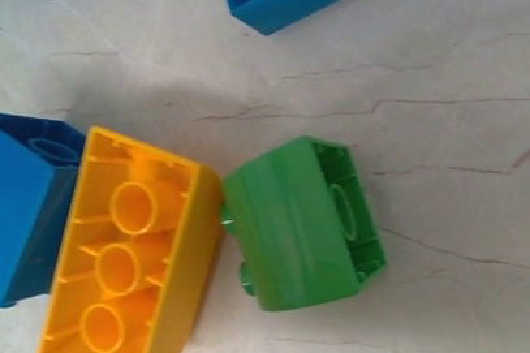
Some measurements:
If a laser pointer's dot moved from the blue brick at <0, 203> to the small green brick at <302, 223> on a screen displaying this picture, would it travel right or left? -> right
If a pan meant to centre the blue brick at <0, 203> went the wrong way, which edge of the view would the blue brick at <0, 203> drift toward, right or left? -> left
